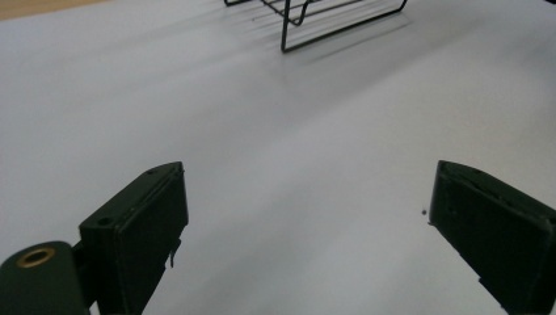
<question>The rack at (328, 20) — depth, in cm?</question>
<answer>33.2 centimetres</answer>
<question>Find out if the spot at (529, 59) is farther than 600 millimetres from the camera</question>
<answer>No</answer>
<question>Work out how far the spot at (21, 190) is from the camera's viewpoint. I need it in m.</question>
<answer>0.171 metres</answer>
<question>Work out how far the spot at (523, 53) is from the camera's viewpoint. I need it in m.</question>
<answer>0.329 metres</answer>
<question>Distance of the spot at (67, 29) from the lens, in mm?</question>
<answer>271 millimetres</answer>
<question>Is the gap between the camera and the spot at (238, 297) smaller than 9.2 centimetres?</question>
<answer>No</answer>
